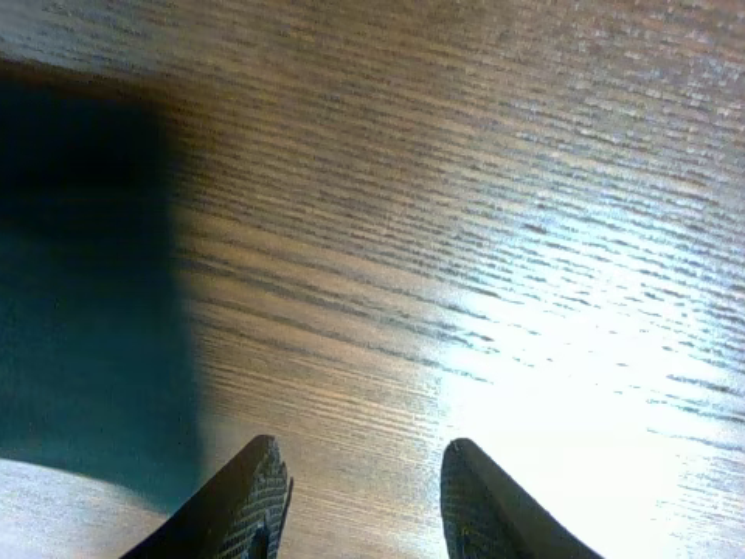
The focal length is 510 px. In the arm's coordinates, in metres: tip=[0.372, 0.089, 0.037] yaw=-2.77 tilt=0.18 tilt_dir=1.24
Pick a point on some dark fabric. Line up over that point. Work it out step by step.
Dark fabric: pixel (31, 359)
Going straight down, the gripper lands at: (381, 317)
Gap right in the image ≈ -0.112 m
Gap up in the image ≈ -0.027 m
Image right, in the arm's axes = (cos(yaw), sin(yaw)) = (cos(-2.77), sin(-2.77)) = (-0.932, -0.363)
Image up, in the arm's axes = (-sin(yaw), cos(yaw)) = (0.363, -0.932)
Move = gap right · image right + gap up · image up = -0.112 · (-0.932, -0.363) + (-0.027) · (0.363, -0.932) = (0.095, 0.066) m
Goal = tip + move = (0.372, 0.089) + (0.095, 0.066) = (0.467, 0.155) m
Length of the move = √(0.095² + 0.066²) = 0.116 m
Already lined up (within 0.02 m)? 0.116 ≥ 0.02, so no
